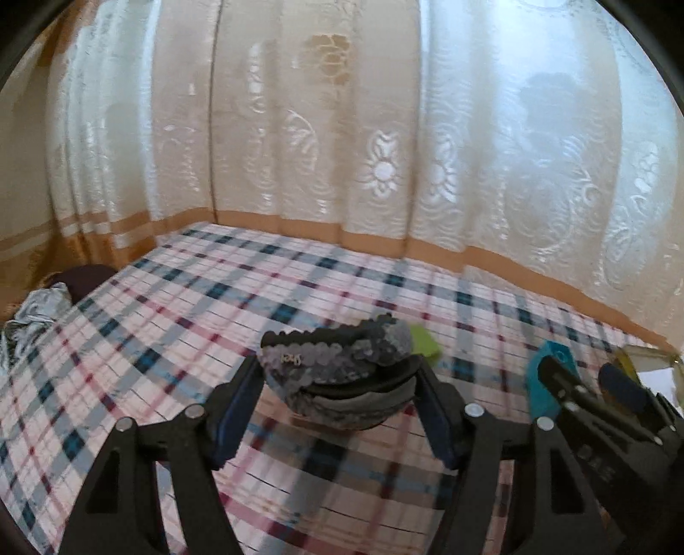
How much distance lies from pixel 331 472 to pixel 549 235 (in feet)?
1.130

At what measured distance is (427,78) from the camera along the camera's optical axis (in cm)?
18.8

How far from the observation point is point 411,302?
26.4 centimetres

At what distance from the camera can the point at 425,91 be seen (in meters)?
0.199

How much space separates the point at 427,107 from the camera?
20.8 cm

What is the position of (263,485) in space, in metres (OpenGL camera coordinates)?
(-0.041, -0.111, -0.115)

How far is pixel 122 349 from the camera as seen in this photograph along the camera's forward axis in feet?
0.584

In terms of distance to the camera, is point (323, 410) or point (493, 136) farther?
point (493, 136)

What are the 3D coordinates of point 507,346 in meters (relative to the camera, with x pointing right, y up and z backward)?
(0.172, -0.054, -0.215)

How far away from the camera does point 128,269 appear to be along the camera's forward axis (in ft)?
0.933

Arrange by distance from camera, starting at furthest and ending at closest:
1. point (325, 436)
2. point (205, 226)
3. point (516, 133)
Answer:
point (205, 226)
point (516, 133)
point (325, 436)

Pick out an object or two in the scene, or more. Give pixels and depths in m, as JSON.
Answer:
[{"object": "plaid tablecloth", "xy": [179, 324], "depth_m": 0.214}, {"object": "green block", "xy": [424, 343], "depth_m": 0.176}]

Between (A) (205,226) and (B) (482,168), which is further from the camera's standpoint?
(A) (205,226)

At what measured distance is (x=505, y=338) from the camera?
0.729ft

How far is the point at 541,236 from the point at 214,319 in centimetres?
38.6

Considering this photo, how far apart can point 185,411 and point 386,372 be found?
0.076 meters

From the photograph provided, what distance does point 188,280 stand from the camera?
0.271 m
